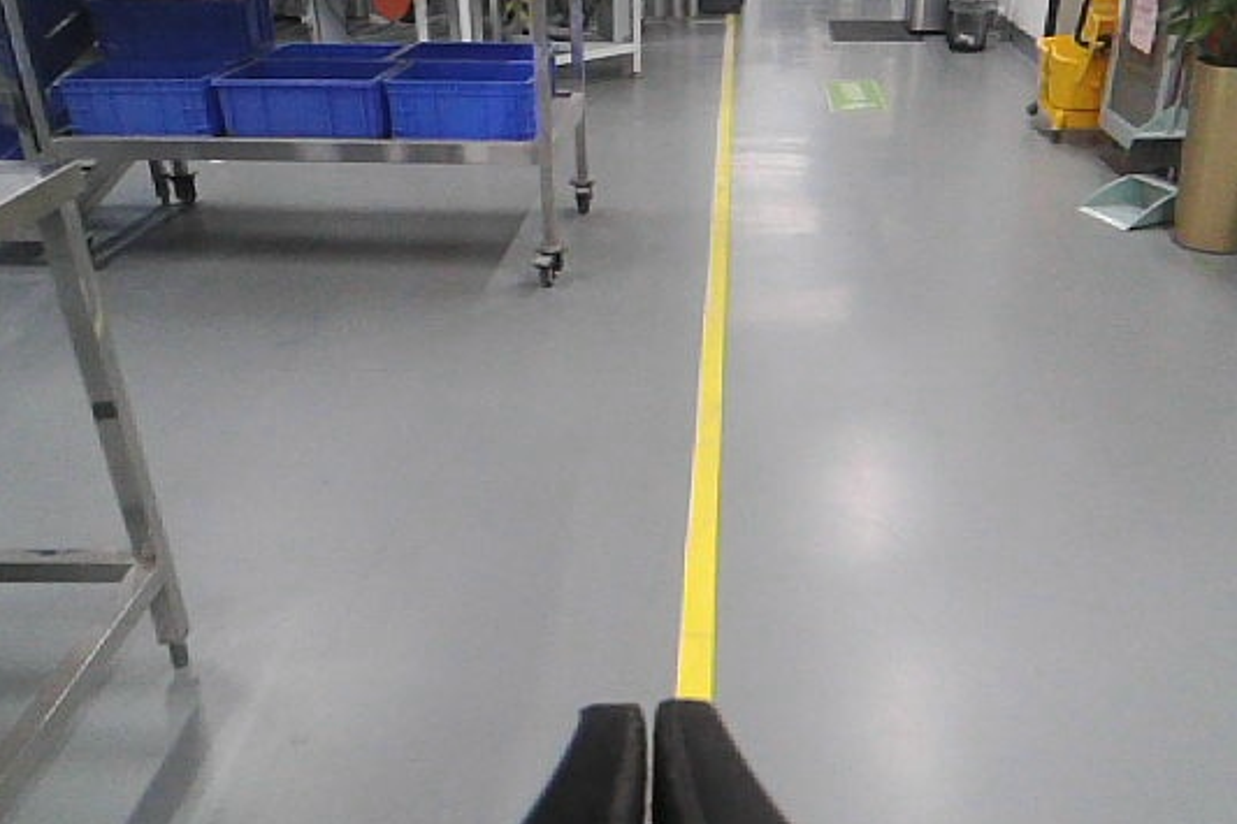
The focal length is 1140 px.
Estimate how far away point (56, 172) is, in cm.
138.6
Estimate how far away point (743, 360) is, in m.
2.807
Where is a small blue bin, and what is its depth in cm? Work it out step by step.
Position in the image: (469, 100)
Endpoints: (388, 99), (536, 102)
Apparent size = √((536 - 388)² + (102 - 99)²) = 148 px
Actual size ≈ 41.6 cm
Distance from the camera = focal length · actual size / apparent size = 1140 · 41.6 / 148 = 320.4 cm
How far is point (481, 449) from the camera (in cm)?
240.7
